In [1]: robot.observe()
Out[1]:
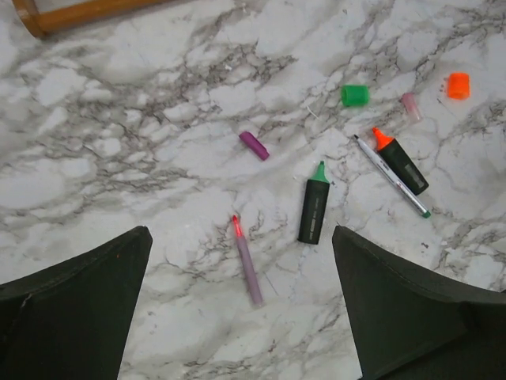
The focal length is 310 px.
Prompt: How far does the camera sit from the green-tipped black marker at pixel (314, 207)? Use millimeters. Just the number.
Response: 357

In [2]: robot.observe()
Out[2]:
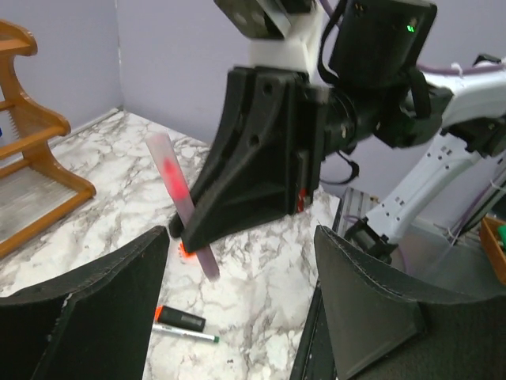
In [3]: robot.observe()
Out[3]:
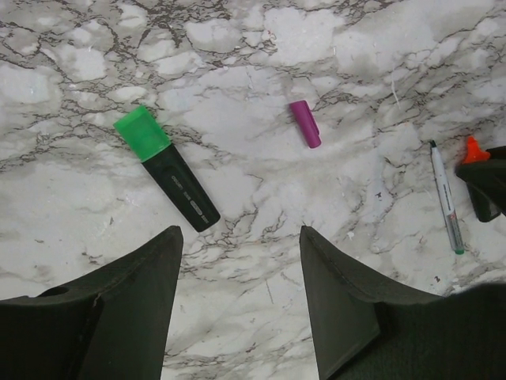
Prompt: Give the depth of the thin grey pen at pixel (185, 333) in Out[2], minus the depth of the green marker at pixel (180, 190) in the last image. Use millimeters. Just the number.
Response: 242

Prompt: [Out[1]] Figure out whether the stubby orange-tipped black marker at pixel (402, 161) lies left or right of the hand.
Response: right

